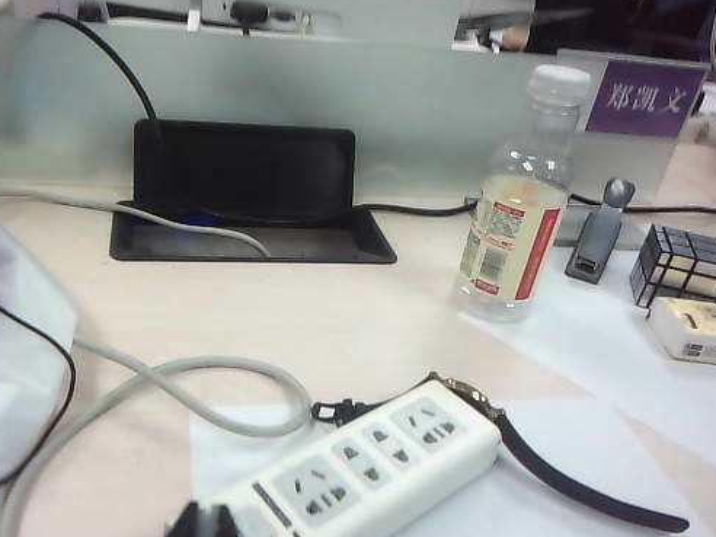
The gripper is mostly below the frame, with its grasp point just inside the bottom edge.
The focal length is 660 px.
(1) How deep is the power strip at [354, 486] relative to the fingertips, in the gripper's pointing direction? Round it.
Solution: 18 cm
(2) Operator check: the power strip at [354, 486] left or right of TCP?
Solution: right
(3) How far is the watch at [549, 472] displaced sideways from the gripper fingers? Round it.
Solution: 17 cm right
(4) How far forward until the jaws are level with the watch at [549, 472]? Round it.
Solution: 22 cm
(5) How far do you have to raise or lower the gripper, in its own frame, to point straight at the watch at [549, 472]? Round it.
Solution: 23 cm down
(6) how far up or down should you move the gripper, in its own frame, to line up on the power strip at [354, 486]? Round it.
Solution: 20 cm down
